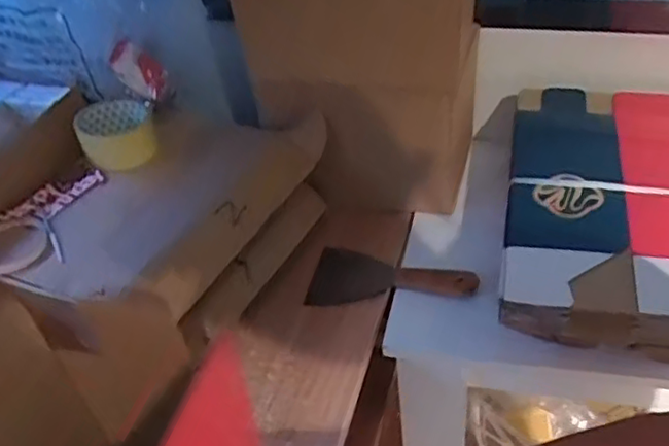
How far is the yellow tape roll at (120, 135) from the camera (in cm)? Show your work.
Opposite edges: (75, 135), (156, 135)
True size ≈ 9.6 cm
Apparent size = 156 - 75 = 81 px
Focal length ≈ 660 px
Depth = focal length · true size / apparent size = 660 · 9.6 / 81 = 78.2 cm
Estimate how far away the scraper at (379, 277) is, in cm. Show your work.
Opposite edges: (312, 276), (479, 277)
True size ≈ 19.6 cm
Apparent size = √((479 - 312)² + (277 - 276)²) = 167 px
Depth = focal length · true size / apparent size = 660 · 19.6 / 167 = 77.5 cm
